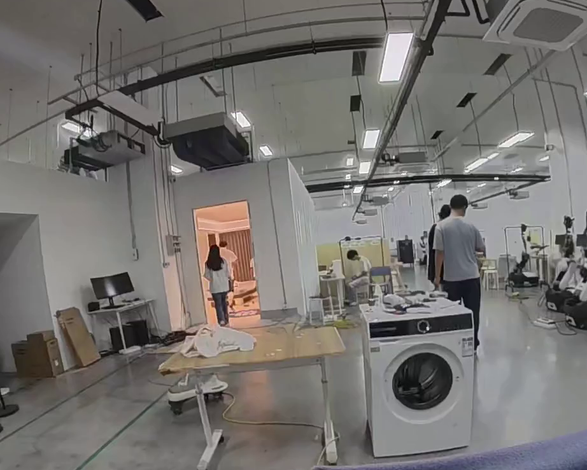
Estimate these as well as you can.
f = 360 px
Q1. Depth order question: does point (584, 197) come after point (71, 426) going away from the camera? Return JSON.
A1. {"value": true}

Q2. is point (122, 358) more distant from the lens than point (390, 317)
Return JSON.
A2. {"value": true}

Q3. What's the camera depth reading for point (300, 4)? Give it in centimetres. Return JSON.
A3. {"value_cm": 513}

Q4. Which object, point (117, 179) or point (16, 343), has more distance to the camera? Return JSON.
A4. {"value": "point (117, 179)"}

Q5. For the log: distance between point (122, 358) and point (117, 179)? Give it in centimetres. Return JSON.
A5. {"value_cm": 339}

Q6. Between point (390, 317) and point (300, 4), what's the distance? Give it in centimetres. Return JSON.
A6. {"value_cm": 532}

